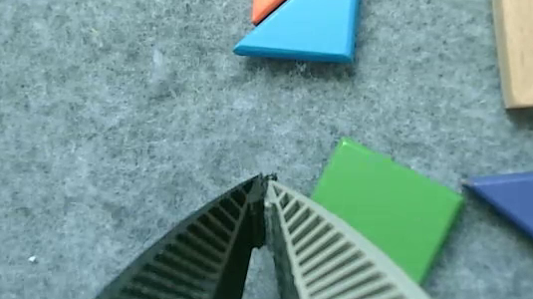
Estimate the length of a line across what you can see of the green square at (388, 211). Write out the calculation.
Physical span ≈ 3.6 cm
Opposite edges: (320, 175), (443, 240)
Apparent span = sqrt((443 - 320)^2 + (240 - 175)^2) = 139 px
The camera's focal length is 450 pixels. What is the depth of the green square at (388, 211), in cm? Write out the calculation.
Depth = focal length * physical span / apparent span = 450 * 3.6 / 139 = 11.7 cm
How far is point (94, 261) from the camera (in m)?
0.142
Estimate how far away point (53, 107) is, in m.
0.147
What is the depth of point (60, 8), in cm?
14.8
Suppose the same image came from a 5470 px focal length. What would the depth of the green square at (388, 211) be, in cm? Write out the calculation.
Depth = focal length * physical span / apparent span = 5470 * 3.6 / 139 = 141.7 cm
